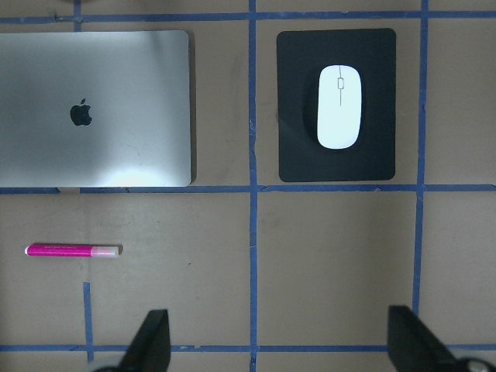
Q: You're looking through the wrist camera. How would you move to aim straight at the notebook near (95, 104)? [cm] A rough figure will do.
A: left 23 cm; up 13 cm
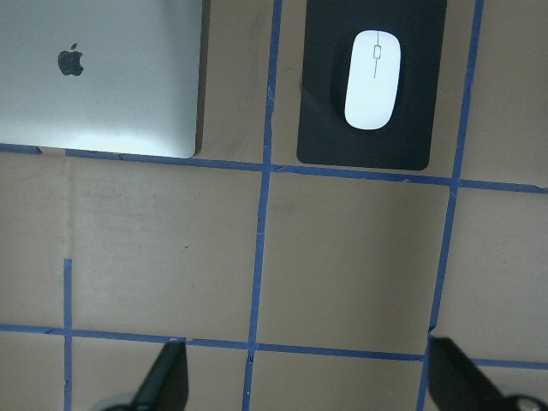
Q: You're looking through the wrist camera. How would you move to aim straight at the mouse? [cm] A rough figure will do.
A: right 10 cm; up 19 cm
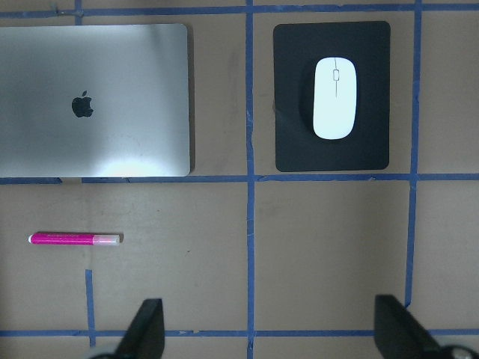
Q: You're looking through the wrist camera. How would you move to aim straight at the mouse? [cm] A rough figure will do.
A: right 12 cm; up 14 cm
